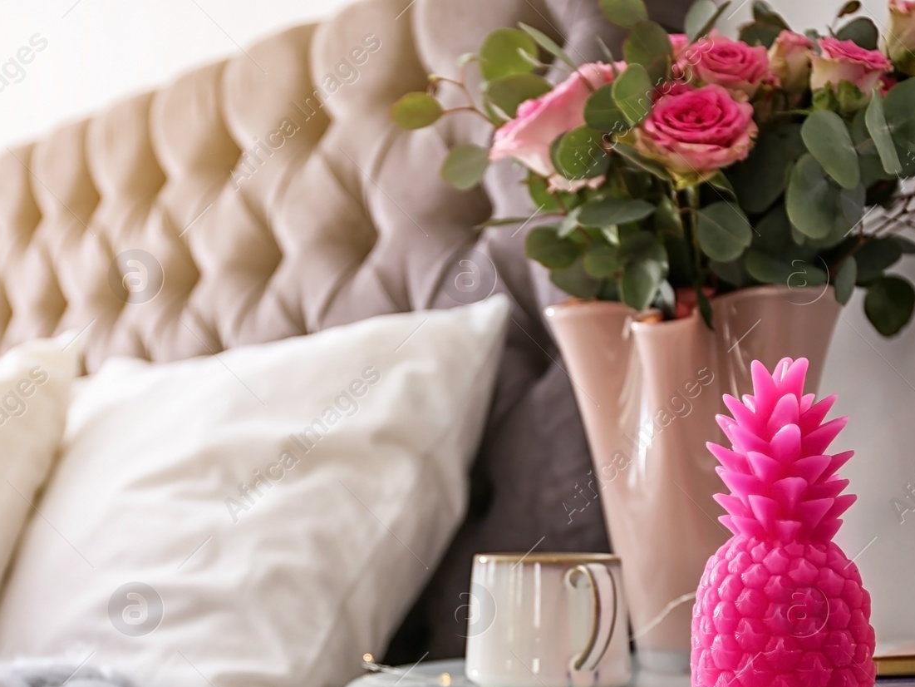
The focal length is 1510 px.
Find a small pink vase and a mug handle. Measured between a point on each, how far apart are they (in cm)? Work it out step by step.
Small pink vase: at (671, 432), depth ≈ 100.1 cm
Mug handle: at (597, 619), depth ≈ 93.6 cm
Offset in the image plane ≈ 13.1 cm
Depth offset = 100.1 − 93.6 = 6.5 cm
Distance = √(offset in the image plane² + depth offset²) = √(13.1² + 6.5²) = 14.6 cm
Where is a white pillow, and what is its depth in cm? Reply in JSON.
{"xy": [256, 512], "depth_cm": 115.6}
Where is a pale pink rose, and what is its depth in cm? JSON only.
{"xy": [550, 122], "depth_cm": 95.7}
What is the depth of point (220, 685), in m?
1.072
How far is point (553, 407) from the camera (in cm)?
119.6
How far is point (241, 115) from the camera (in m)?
1.562
